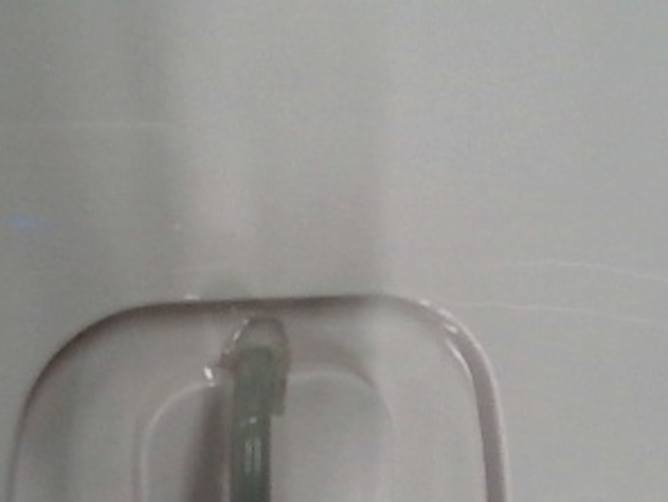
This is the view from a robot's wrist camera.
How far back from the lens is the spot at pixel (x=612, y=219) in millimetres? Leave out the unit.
211

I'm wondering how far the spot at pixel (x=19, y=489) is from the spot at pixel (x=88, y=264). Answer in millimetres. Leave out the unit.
51

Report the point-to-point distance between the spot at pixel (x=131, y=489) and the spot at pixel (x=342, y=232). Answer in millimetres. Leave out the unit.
73

